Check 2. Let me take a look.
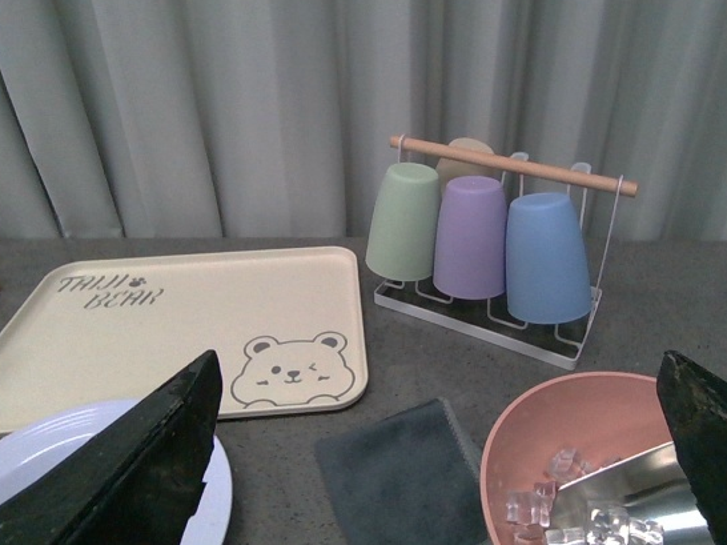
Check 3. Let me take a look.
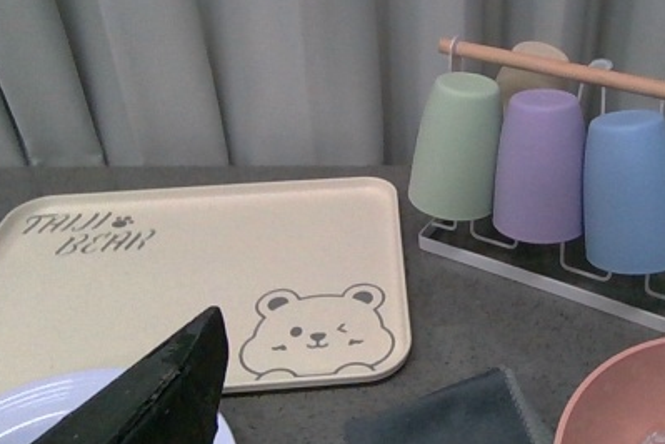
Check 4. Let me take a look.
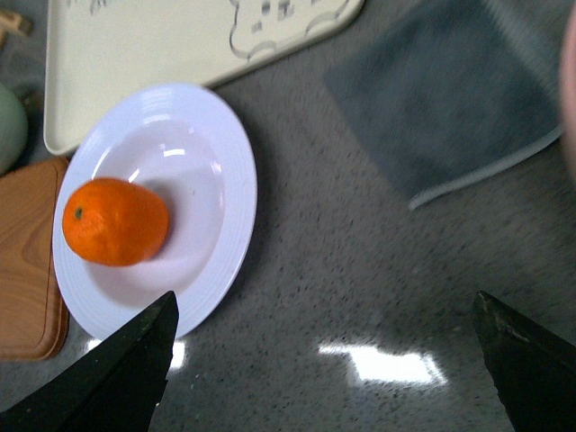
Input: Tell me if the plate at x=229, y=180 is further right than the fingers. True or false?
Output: false
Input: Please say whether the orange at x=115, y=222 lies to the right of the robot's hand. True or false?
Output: false
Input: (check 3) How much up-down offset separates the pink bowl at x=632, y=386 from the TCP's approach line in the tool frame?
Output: 216 mm down
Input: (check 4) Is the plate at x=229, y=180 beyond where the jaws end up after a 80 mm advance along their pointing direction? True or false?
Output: true
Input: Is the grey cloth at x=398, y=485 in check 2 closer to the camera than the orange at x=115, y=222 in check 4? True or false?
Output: false
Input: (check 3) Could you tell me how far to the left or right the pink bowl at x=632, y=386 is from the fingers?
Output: 103 mm right
